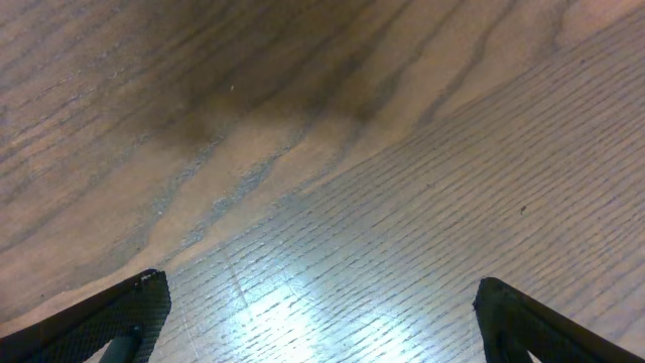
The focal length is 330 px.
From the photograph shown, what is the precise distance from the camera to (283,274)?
166 mm

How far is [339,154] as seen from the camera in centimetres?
15.9

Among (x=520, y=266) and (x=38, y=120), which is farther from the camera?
(x=520, y=266)

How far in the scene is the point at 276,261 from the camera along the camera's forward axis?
165 mm

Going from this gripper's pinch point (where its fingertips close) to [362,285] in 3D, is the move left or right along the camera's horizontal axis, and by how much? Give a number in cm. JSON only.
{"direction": "right", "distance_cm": 2.2}

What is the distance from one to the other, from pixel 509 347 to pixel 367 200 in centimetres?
9.0

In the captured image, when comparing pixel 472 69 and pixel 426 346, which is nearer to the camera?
pixel 472 69

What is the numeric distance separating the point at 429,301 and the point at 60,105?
0.672 feet

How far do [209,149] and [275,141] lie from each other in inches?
1.25

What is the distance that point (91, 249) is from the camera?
0.16 metres

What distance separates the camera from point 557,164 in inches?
6.53

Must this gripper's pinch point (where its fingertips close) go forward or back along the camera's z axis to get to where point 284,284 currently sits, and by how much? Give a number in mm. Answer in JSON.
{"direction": "forward", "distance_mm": 73}

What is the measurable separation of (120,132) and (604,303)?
0.879 feet

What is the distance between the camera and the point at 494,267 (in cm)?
17.2

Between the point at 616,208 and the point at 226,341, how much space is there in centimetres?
21.7

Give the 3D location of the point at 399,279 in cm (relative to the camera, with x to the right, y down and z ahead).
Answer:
(4.2, 5.2, 17.0)

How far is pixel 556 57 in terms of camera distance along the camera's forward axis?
0.16 metres

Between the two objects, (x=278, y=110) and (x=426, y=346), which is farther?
(x=426, y=346)

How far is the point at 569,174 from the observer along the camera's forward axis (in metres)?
0.17

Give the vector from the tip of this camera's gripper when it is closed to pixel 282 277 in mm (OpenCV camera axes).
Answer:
(-19, 15, 72)

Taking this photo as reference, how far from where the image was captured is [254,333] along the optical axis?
17.0 cm

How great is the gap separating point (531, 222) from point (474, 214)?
0.03 metres

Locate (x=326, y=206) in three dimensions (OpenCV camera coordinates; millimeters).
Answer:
(3, 13, 163)

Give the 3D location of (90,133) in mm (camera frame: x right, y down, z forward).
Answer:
(-107, -22, 151)

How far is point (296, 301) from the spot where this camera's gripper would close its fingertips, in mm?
80
